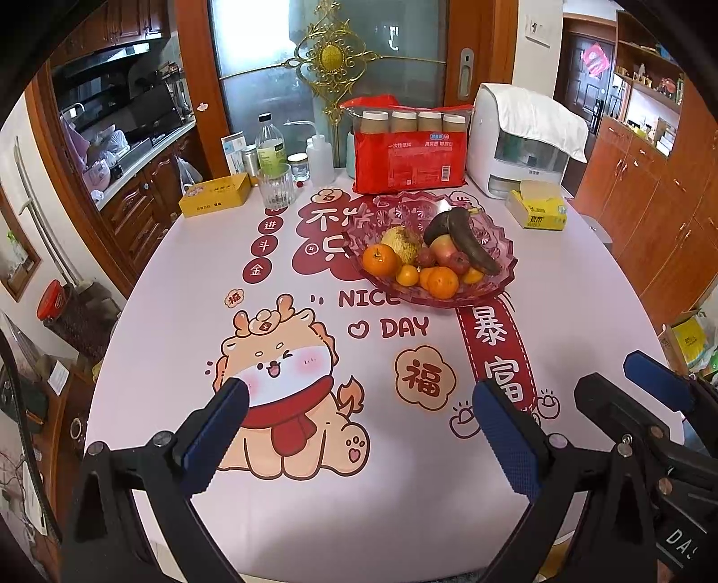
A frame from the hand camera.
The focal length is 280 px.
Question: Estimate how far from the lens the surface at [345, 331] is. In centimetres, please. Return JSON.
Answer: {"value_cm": 38.4}

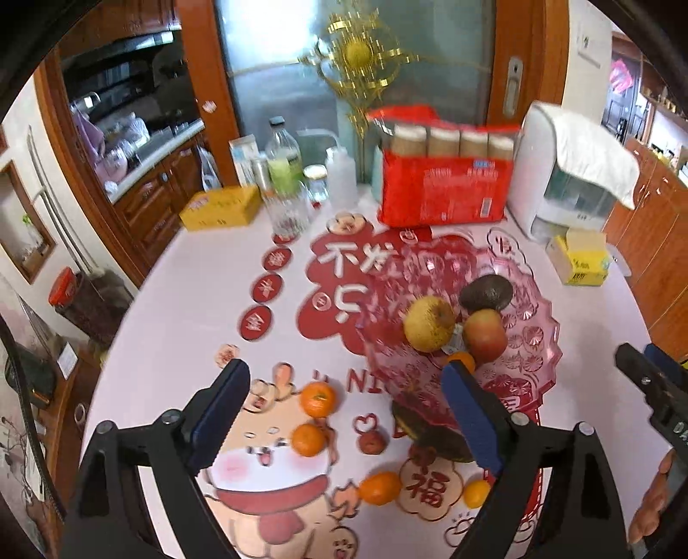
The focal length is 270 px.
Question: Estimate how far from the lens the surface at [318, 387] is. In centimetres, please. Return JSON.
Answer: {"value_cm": 28.5}

